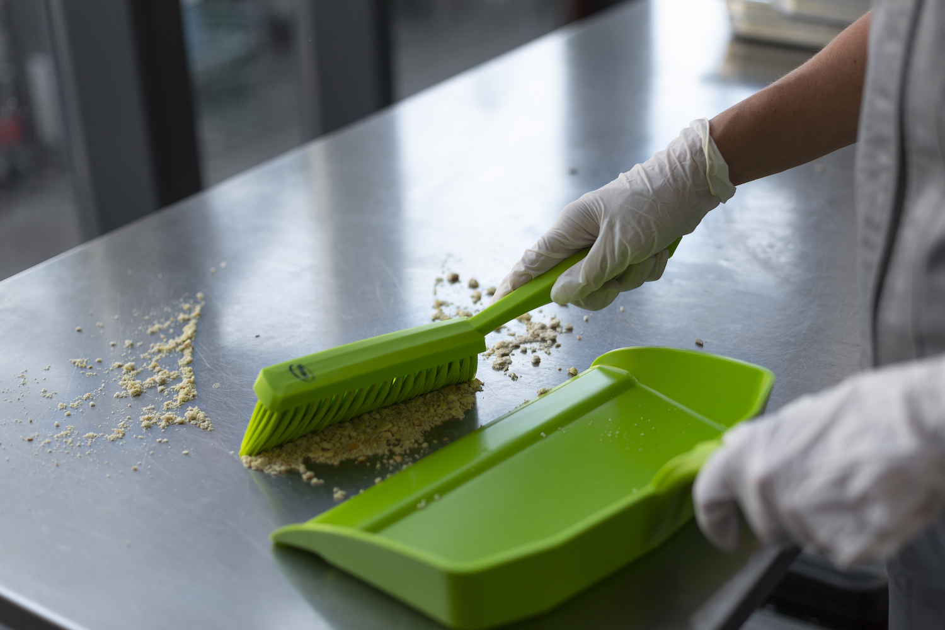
Input: Please tell me the depth of the white latex glove at column 629, row 222 as seen from the camera. Use cm. Format: JSON
Output: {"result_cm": 83.8}
Input: How much distance lies between the white latex glove at column 629, row 222 and the spot at column 295, row 540, point to point, in cm? Format: JSON
Output: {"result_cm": 31.9}
Input: From the camera's point of view, which is nearer: the spot at column 602, row 531 or the green hand brush at column 383, row 368? Format: JSON
Output: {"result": "spot at column 602, row 531"}
Input: Now determine: the spot at column 295, row 540 or the spot at column 64, row 360, which is farther from the camera? Format: JSON
Output: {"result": "spot at column 64, row 360"}
